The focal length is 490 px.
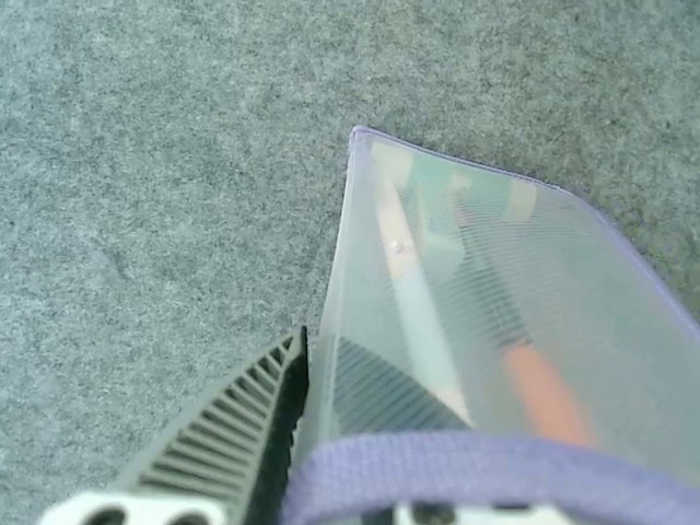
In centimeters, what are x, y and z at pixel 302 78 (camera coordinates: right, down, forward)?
(-2.3, -9.5, 25.4)

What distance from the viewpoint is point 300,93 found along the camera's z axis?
9.98 inches

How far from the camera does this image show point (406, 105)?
10.09 inches

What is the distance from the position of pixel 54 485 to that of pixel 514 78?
12.10 inches

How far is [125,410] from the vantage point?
0.790 feet

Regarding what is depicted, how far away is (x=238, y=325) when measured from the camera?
0.807ft

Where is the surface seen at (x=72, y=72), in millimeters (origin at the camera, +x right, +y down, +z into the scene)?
(-137, -95, 248)

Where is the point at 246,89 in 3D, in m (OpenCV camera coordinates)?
(-0.052, -0.088, 0.252)

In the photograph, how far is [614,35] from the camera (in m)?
0.265

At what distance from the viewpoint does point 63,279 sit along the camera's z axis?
24.2 cm

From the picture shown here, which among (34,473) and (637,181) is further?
(637,181)

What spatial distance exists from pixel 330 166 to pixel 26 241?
0.153 metres

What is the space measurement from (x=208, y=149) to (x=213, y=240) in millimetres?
46

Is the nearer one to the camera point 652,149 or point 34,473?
point 34,473

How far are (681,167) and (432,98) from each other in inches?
5.43

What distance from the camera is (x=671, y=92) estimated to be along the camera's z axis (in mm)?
265

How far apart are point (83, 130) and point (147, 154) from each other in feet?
0.109

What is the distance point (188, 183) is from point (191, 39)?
0.073 metres

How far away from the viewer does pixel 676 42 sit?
0.876 feet

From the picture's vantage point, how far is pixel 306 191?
0.824 feet
